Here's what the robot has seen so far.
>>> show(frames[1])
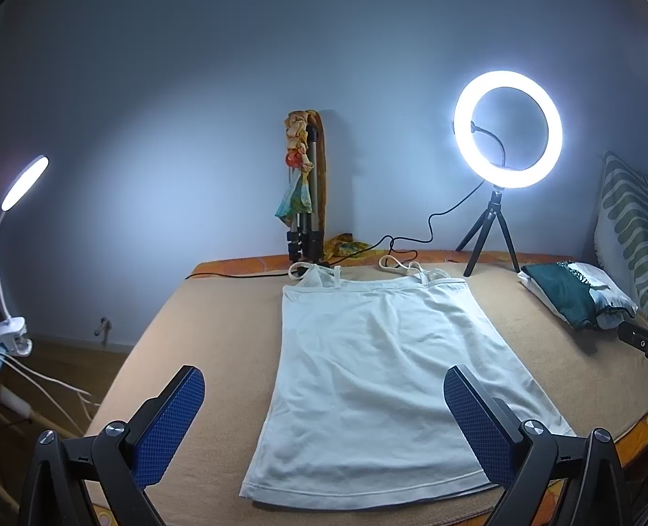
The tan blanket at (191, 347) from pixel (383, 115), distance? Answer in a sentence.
The distance from the tan blanket at (191, 347) to pixel (383, 115) is 52.8 centimetres.

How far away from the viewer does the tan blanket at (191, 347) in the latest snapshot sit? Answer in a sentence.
The camera is separated from the tan blanket at (191, 347) in the latest snapshot by 36.1 centimetres.

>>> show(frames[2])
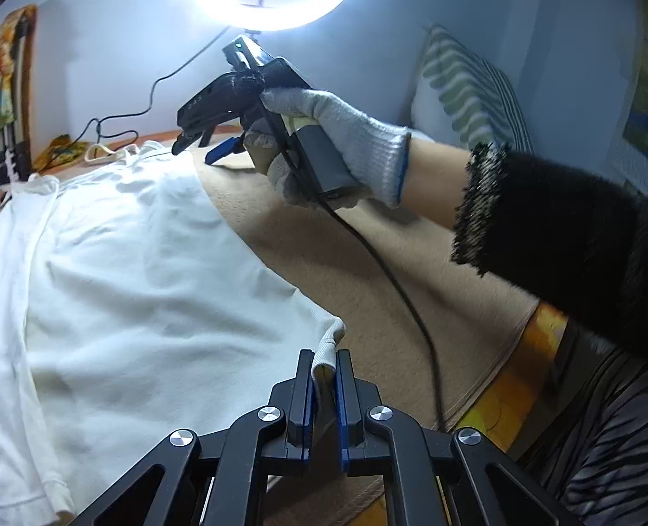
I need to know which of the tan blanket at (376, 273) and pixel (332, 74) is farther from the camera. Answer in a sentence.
Comparing pixel (332, 74) and the tan blanket at (376, 273), the more distant object is pixel (332, 74).

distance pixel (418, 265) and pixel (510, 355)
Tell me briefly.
The distance of pixel (418, 265) from pixel (510, 355) is about 10.5 centimetres.

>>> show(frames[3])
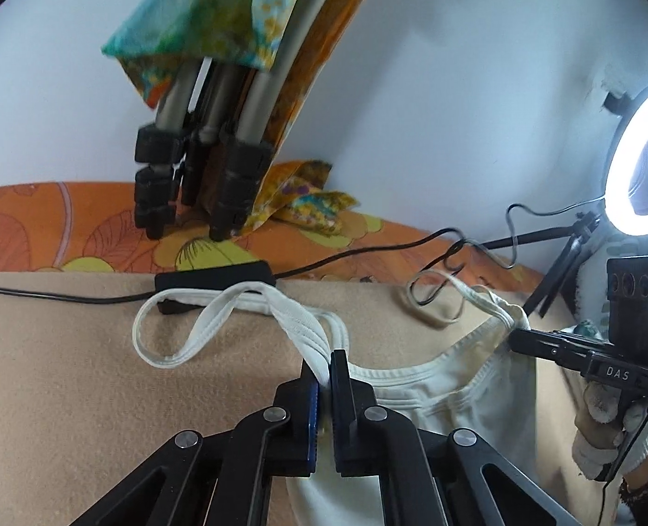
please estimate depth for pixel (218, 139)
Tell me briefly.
Measured from the camera, pixel (218, 139) is 13.0 centimetres away.

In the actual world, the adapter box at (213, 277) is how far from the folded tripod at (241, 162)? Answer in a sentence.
The actual distance between the adapter box at (213, 277) and the folded tripod at (241, 162) is close to 6.2 centimetres.

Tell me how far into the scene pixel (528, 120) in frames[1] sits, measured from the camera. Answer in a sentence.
The range from the camera to pixel (528, 120) in frames[1] is 42.9 centimetres.

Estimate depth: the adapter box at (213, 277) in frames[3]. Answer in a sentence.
The adapter box at (213, 277) in frames[3] lies at roughly 14.3 centimetres from the camera.

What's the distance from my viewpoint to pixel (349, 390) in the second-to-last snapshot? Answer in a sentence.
From the look of it, pixel (349, 390) in the second-to-last snapshot is 8.7 centimetres from the camera.

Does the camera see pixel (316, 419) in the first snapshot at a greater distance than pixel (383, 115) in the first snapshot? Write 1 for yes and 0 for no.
0

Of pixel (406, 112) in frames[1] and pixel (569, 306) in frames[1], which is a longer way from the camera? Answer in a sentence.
Looking at pixel (406, 112) in frames[1] and pixel (569, 306) in frames[1], the one further back is pixel (406, 112) in frames[1].

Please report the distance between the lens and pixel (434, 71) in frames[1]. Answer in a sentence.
Measured from the camera, pixel (434, 71) in frames[1] is 44.9 centimetres away.

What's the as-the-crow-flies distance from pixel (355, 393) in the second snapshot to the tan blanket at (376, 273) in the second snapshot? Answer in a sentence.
The vector from pixel (355, 393) in the second snapshot to the tan blanket at (376, 273) in the second snapshot has a length of 13.2 centimetres.

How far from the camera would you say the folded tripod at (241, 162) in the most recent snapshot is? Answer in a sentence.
The depth of the folded tripod at (241, 162) in the most recent snapshot is 13.6 centimetres.

